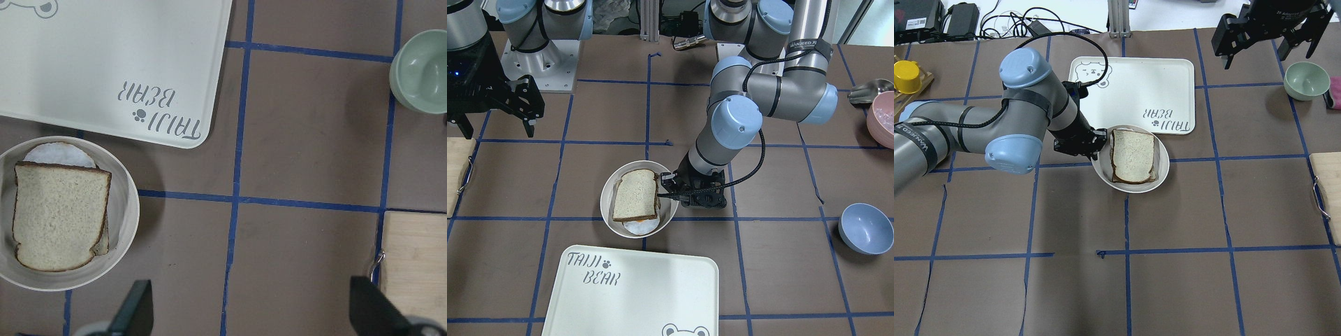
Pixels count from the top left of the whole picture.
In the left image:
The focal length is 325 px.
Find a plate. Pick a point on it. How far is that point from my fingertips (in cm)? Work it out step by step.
Where the fingertips would meet: at (248, 285), depth ≈ 16.0 cm
Plate: at (129, 224), depth ≈ 49.1 cm
Forward = object depth - fingertip depth = 49.1 - 16.0 = 33.1 cm
Right of the fingertips ≈ -15.6 cm
Down from the fingertips ≈ 2.7 cm
Total distance = √(forward² + right² + down²) = √(33.1² + (-15.6)² + 2.7²) = 36.7 cm
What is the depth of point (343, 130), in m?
0.509
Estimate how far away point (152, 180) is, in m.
0.500
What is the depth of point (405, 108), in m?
0.512
